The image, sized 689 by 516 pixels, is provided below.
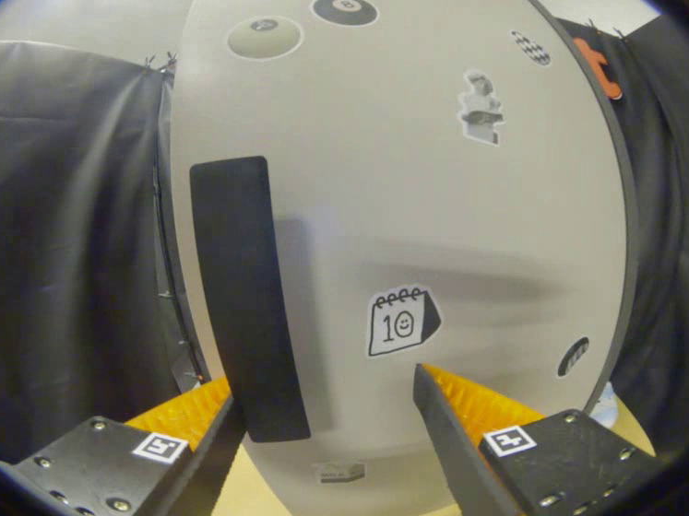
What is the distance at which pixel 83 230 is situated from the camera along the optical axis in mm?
552

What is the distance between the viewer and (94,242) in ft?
1.926

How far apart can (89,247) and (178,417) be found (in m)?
0.767

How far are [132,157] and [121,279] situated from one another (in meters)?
0.405

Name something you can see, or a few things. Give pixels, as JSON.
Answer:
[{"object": "white cabinet door", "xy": [404, 216]}, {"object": "tall black handle", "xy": [245, 299]}]

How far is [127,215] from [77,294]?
0.964 feet

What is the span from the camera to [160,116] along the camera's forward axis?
710 millimetres

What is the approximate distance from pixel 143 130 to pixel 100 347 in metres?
0.732

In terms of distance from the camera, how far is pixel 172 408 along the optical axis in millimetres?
95

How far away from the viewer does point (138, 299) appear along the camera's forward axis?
0.716 metres

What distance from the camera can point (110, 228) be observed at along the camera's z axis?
2.076ft

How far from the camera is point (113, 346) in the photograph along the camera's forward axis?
2.052ft

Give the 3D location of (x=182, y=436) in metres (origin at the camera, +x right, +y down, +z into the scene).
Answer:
(-0.057, 0.073, 0.078)

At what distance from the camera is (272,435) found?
0.118 metres

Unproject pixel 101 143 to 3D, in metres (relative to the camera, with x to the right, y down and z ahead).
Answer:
(-0.663, -0.361, 0.570)
